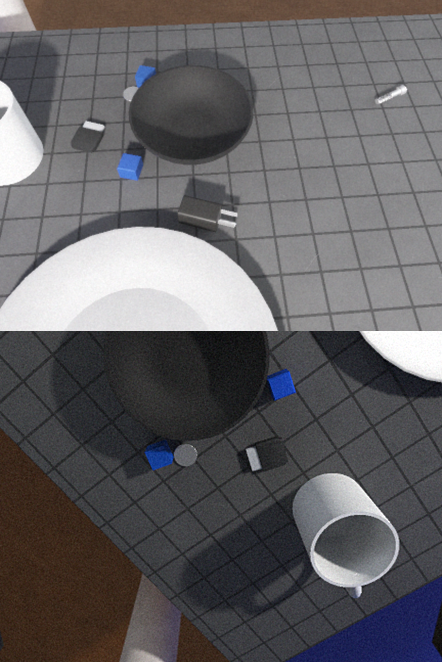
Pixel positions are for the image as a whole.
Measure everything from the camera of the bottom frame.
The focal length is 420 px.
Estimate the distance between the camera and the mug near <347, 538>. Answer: 461 mm
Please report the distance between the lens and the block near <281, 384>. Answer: 386 mm
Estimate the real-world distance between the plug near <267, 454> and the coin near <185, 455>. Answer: 85 mm
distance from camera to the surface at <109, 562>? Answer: 1254 mm
